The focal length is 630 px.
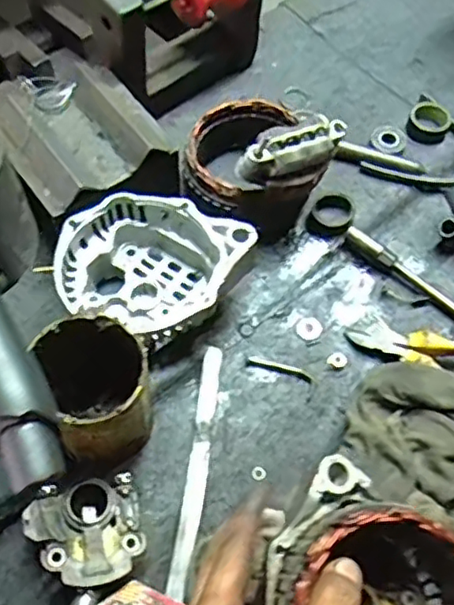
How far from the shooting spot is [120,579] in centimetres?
42.0

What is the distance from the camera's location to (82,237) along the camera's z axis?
51.9 centimetres

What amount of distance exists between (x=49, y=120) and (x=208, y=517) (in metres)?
0.35

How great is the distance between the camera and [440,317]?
54.8 cm

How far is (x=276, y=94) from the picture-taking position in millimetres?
684

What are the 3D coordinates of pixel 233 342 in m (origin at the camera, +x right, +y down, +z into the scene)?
(0.005, 0.034, 0.532)

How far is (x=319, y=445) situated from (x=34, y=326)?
0.823ft

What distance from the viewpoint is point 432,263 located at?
58.3 centimetres

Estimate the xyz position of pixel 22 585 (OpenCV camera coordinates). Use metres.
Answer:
(-0.142, 0.197, 0.436)

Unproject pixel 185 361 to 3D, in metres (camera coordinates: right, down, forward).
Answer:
(-0.034, 0.049, 0.522)

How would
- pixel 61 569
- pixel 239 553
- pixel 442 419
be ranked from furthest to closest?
pixel 442 419
pixel 61 569
pixel 239 553

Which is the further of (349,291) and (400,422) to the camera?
(349,291)

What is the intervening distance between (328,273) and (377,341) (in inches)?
3.18

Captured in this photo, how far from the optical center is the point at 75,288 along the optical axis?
19.85 inches

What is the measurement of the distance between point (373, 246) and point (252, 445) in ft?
0.69

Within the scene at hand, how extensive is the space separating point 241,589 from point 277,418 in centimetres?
18.2

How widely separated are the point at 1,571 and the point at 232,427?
194 mm

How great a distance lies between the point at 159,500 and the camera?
47.0 centimetres

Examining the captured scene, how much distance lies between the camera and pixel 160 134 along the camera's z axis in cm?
53.8

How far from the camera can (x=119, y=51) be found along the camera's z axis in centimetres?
55.0

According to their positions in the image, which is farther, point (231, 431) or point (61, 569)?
point (231, 431)

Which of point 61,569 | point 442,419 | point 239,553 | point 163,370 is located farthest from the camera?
point 163,370
